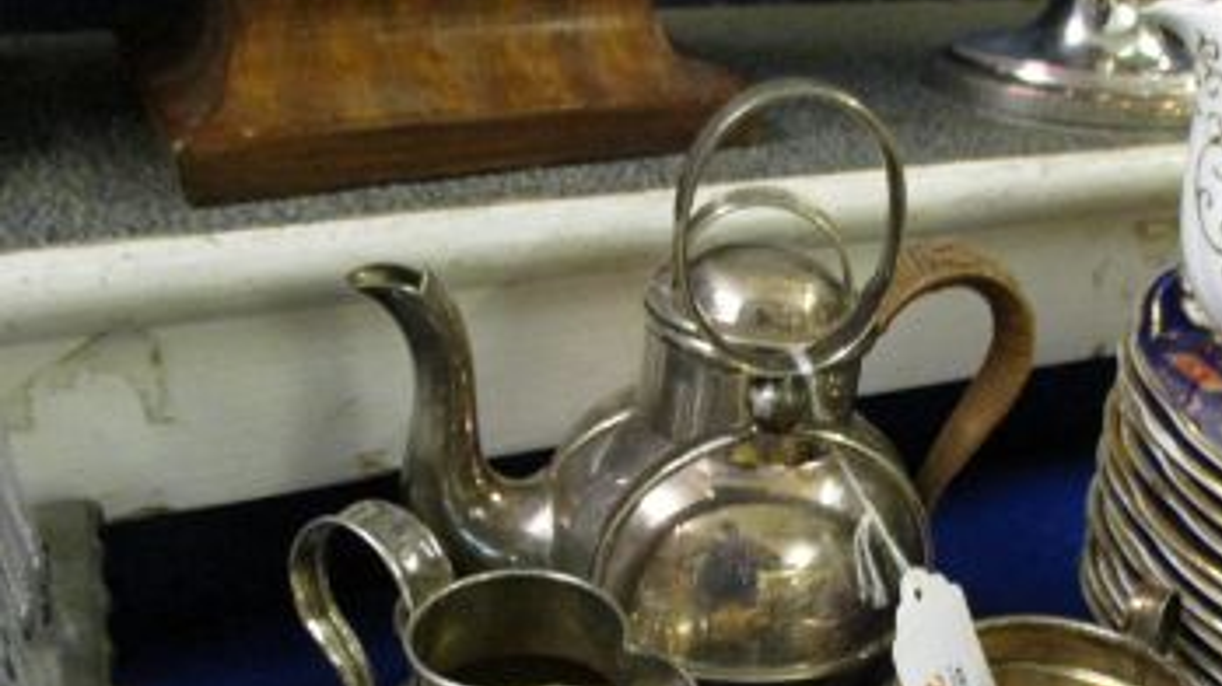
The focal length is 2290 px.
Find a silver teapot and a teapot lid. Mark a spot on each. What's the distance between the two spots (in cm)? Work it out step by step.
Silver teapot: at (730, 446), depth ≈ 66.4 cm
Teapot lid: at (758, 295), depth ≈ 65.5 cm
Difference across the image ≈ 4.4 cm
Depth difference = 66.4 − 65.5 = 0.9 cm
Distance = √(difference across the image² + depth difference²) = √(4.4² + 0.9²) = 4.5 cm
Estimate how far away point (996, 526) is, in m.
0.883
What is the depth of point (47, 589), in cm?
67.8
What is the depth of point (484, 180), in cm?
75.6
